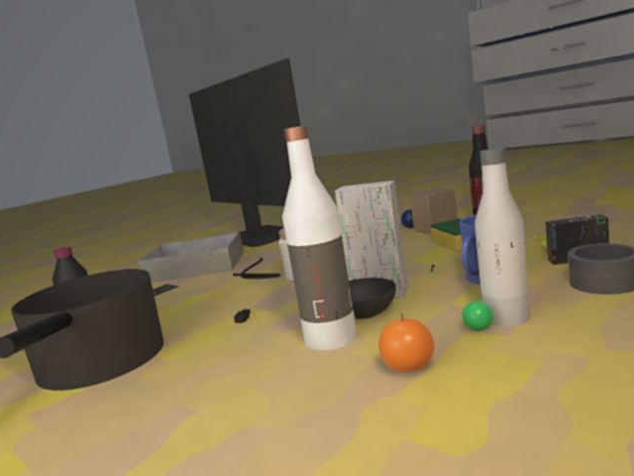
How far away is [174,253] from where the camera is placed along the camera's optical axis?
1.350 metres

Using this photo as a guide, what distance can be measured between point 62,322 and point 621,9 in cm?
227.4

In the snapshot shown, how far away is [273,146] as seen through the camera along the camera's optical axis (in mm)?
1327

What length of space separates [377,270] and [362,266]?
2.7cm

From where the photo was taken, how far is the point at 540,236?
41.73 inches

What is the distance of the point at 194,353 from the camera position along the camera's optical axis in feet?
2.504

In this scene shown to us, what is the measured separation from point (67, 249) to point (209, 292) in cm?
28.6

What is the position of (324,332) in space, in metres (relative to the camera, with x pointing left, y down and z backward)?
(-0.010, 0.129, -0.698)

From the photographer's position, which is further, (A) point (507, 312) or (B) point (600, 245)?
(B) point (600, 245)

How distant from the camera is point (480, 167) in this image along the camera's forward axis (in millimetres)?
1193

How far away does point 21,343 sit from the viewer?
1.752 feet

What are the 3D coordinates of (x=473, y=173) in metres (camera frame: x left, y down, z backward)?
(-0.365, -0.152, -1.209)

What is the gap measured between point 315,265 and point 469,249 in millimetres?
307

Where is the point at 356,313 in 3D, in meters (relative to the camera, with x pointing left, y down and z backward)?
(-0.058, 0.113, -0.765)

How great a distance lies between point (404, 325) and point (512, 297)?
174 millimetres

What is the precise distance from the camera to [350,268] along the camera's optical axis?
2.842ft

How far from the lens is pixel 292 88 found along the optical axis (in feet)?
3.947

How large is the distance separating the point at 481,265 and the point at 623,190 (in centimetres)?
87.3

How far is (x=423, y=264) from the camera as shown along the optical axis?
1008 millimetres
